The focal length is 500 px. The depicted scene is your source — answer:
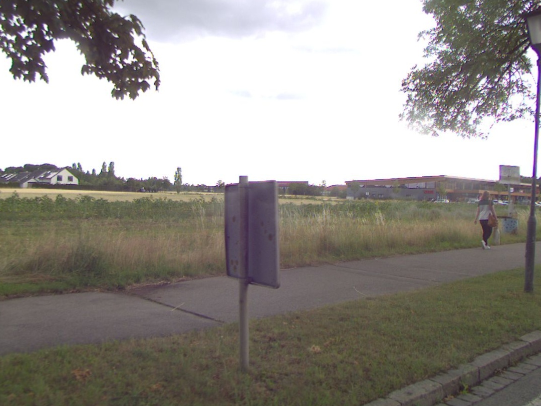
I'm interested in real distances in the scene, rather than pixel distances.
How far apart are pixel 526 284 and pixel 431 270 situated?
2271 mm

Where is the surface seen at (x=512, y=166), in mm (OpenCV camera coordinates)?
(9206, -1379, 20116)

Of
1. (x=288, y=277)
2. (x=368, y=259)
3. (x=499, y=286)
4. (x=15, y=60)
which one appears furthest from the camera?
(x=368, y=259)

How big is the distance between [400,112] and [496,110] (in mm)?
3195

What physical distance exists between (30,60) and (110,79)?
2.59ft

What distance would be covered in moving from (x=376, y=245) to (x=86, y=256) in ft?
26.6

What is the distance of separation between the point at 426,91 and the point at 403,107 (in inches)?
24.0

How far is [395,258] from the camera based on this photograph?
12.1m

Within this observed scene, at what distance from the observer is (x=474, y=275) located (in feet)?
31.0

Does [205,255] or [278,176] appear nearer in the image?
[278,176]

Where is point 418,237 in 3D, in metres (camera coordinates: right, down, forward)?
(4.33, 0.98, 15.21)

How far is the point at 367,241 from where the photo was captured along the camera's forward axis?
13.3 metres

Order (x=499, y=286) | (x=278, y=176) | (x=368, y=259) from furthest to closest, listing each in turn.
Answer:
(x=368, y=259), (x=499, y=286), (x=278, y=176)

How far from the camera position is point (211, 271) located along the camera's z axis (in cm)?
913

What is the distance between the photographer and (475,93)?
43.1 ft

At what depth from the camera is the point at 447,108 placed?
11.5 metres

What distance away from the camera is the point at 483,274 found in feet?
31.3

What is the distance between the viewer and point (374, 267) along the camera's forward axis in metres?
10.5

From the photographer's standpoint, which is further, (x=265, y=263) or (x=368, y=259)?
(x=368, y=259)

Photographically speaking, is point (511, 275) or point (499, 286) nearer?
point (499, 286)

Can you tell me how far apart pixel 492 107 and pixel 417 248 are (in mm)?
4265

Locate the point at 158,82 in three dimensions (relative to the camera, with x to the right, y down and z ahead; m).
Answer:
(-0.91, -0.94, 3.92)

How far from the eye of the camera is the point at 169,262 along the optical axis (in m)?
8.76
